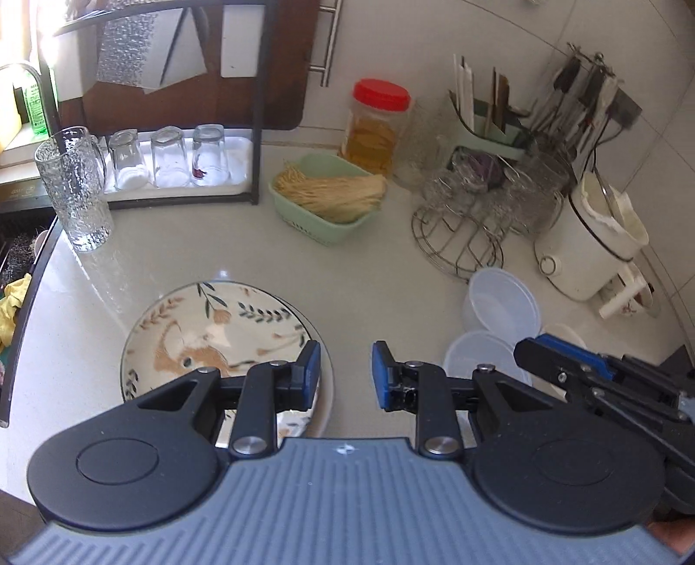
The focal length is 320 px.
> For this image, is the camera closer to the spot at pixel x=275, y=317 or not, when compared with the spot at pixel x=424, y=309?
A) No
B) Yes
B)
> dist the spot at pixel x=452, y=30 to the spot at pixel x=475, y=147?
A) 33.7 cm
B) 21.3 cm
C) 53.3 cm
D) 13.5 cm
B)
> Quick check: how far is the spot at pixel x=233, y=304 from the spot at pixel x=447, y=393?
A) 26.8 cm
B) 56.4 cm
A)
> Taking the spot at pixel x=447, y=393 as the closer one, how much farther is the spot at pixel x=233, y=304?
A) 22.8 cm
B) 10.9 cm
C) 47.7 cm
D) 99.9 cm
A)
> As seen in the photo, which lies farther from the camera: the spot at pixel x=397, y=378 or the spot at pixel x=475, y=147?
A) the spot at pixel x=475, y=147
B) the spot at pixel x=397, y=378
A)
> The spot at pixel x=452, y=30 closer than 100 cm to the lens?
A) No
B) Yes
B)
